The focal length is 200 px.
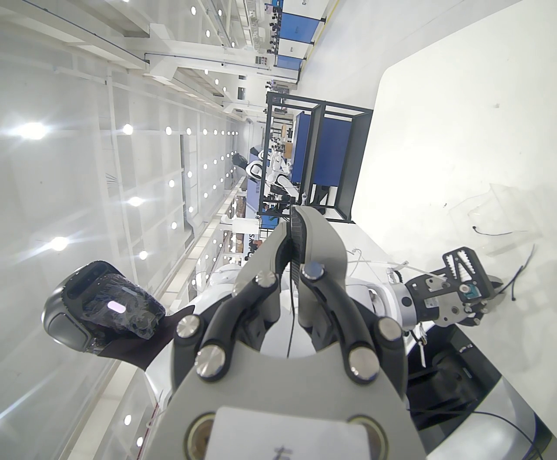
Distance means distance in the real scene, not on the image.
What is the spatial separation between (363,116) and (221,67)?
3.979 meters

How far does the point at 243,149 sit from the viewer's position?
5975 mm

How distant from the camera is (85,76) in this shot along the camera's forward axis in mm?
2568

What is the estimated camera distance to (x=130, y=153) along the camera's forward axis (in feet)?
10.961

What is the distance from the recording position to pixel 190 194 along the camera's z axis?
5.100 m

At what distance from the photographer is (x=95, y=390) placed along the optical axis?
290.1 centimetres

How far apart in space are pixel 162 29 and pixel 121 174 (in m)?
2.574

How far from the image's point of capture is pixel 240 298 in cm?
7.6

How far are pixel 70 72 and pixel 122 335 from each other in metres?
3.699

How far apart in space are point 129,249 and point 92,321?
3.875 meters

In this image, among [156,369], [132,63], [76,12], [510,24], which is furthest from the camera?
[132,63]

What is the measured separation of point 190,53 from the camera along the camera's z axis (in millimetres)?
3631

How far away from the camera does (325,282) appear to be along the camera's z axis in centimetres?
7.9

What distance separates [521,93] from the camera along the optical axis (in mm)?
326

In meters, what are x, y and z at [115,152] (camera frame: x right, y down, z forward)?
(-2.814, -0.982, 3.043)

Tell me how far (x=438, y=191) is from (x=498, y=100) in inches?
7.39

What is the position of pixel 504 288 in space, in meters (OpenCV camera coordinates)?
(0.340, 0.118, 0.314)

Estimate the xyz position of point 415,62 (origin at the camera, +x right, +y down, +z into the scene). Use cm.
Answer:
(35.9, -45.1, 57.7)

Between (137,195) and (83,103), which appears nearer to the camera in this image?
(83,103)

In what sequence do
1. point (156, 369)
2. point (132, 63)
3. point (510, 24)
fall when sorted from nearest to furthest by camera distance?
point (510, 24)
point (156, 369)
point (132, 63)

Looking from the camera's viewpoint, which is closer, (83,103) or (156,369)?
(156,369)

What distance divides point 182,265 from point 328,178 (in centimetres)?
446.5
